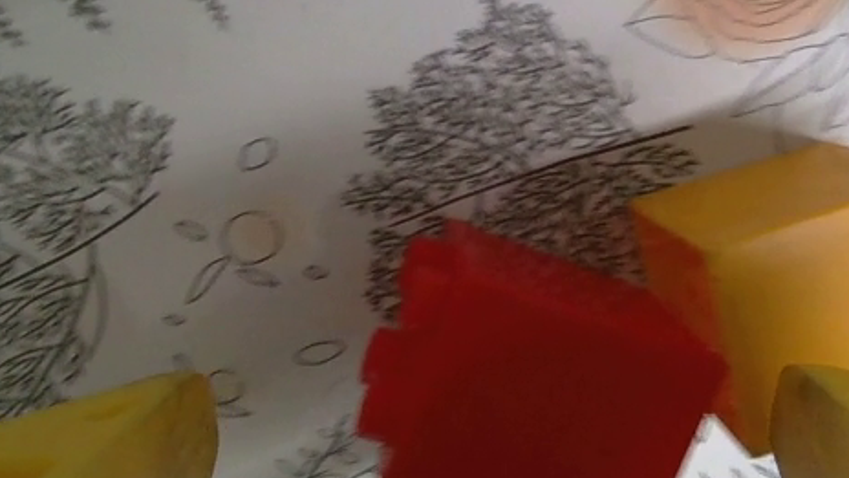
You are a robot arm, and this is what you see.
Seen from the camera, which direction should I sweep my arm to get from the orange lego seen at x=822, y=277 over to the red lego seen at x=529, y=405: left or right? left
If you crop this photo from the top edge downward, is the orange lego seen at x=822, y=277 the last of the two to be cut away, compared with the red lego seen at x=529, y=405? no
Suppose the image is rotated so its right edge becomes the top edge. Would the orange lego seen at x=822, y=277 be below or above the red lego seen at x=529, y=405? above
